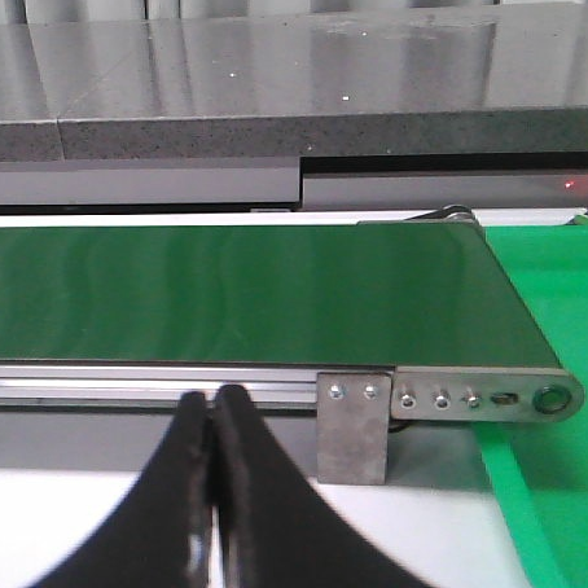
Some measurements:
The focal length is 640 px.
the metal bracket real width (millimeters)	33
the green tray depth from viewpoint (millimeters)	401
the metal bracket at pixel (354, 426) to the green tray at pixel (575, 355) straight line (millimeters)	186
